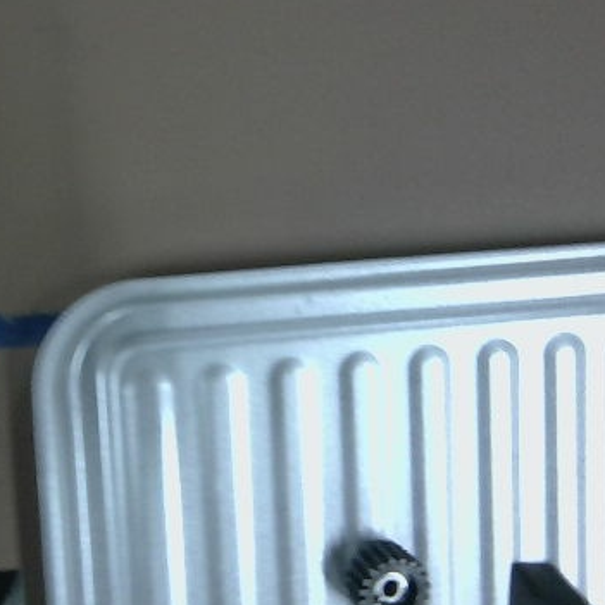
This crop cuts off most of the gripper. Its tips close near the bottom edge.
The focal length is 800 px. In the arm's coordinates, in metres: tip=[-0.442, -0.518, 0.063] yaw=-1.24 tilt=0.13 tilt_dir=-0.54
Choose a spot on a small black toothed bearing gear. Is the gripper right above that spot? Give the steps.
Small black toothed bearing gear: pixel (388, 580)
Going straight down, the gripper lands at: (221, 495)
Gap right in the image ≈ 0.046 m
Gap up in the image ≈ -0.025 m
Image right, in the arm's axes = (cos(yaw), sin(yaw)) = (cos(-1.24), sin(-1.24)) = (0.325, -0.946)
Image up, in the arm's axes = (-sin(yaw), cos(yaw)) = (0.946, 0.325)
Move = gap right × image right + gap up × image up = 0.046 × (0.325, -0.946) + (-0.025) × (0.946, 0.325) = (-0.009, -0.052) m
Target = tip + move = (-0.442, -0.518) + (-0.009, -0.052) = (-0.451, -0.570) m
Distance to move = √((-0.009)² + (-0.052)²) = 0.053 m
Lined up (within 0.02 m)? 0.053 ≥ 0.02, so no
